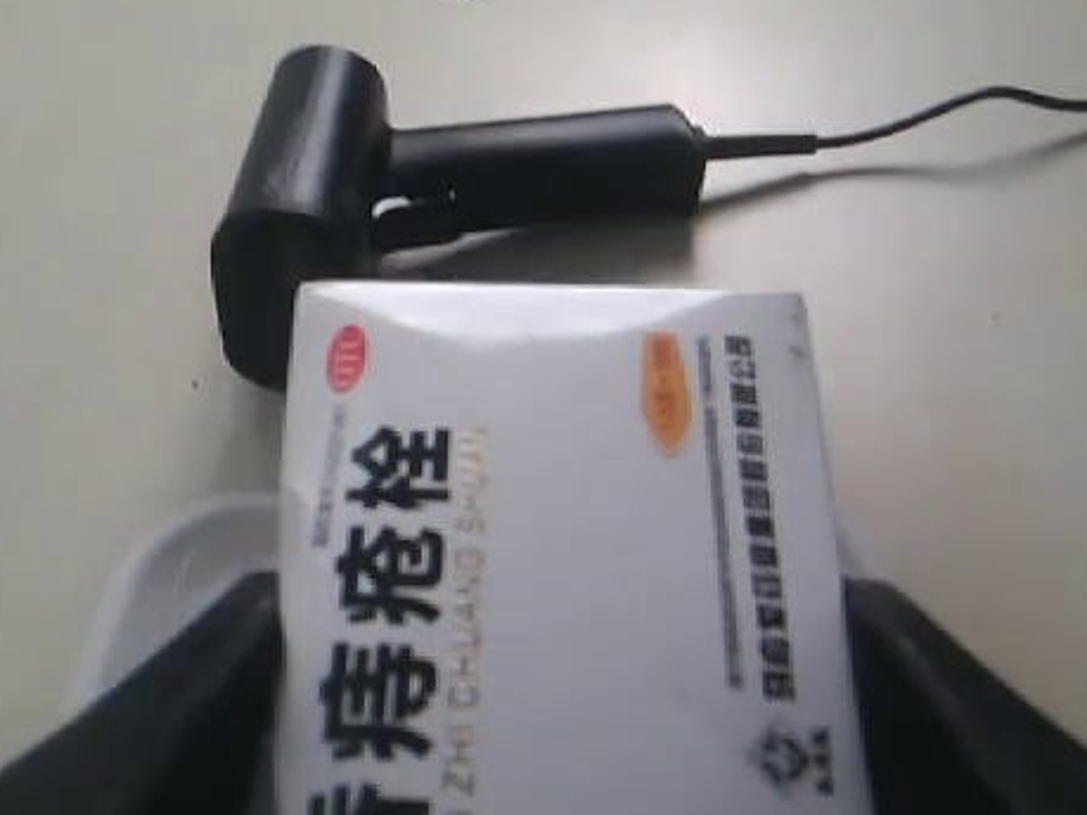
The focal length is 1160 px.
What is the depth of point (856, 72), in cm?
45.9
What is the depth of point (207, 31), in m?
0.493
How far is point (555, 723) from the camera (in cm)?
9.0
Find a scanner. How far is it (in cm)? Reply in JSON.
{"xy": [451, 167], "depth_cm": 36.7}
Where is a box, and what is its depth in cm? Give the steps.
Location: (557, 619)
Edge pixels: (282, 626), (844, 626)
Span in pixels = 844 - 282 = 562 px
Physical span ≈ 4.9 cm
Distance = focal length * physical span / span in pixels = 1160 * 4.9 / 562 = 10.1 cm
